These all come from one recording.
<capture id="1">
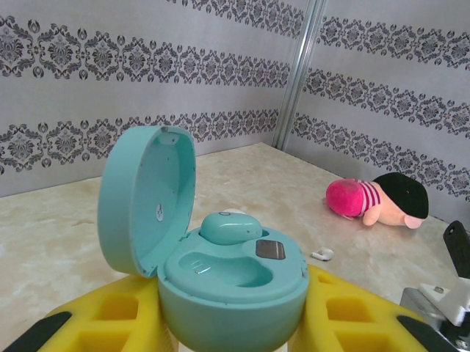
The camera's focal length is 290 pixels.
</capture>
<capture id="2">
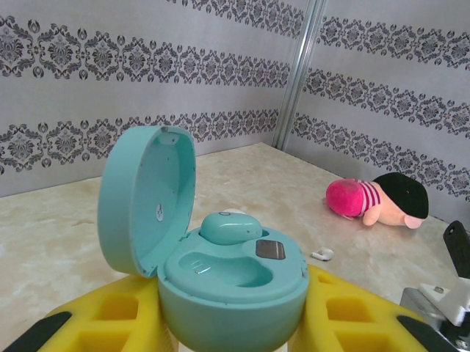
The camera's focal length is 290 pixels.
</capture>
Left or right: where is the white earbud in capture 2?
right
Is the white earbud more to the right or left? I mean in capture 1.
right
